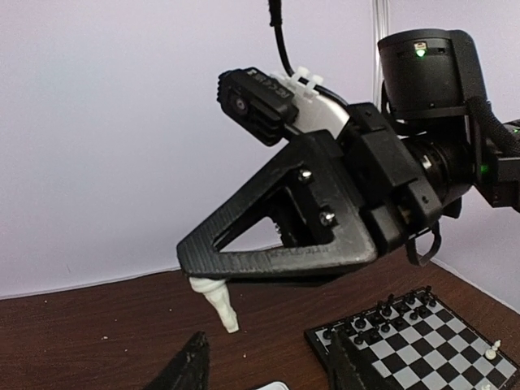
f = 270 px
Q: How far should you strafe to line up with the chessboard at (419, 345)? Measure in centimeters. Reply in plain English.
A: It's 24 cm to the right.
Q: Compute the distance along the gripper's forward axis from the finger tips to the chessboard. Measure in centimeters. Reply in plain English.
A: 17 cm or so.
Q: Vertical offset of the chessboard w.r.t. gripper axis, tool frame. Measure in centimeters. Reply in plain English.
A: Target offset 27 cm down.
